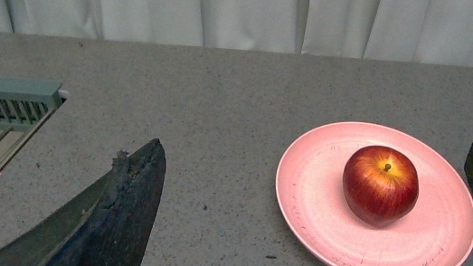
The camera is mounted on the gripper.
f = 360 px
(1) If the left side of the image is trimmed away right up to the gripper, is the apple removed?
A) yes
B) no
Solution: B
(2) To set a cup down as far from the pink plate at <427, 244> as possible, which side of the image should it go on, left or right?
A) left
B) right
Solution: A
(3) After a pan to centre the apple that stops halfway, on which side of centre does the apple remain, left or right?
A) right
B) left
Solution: A
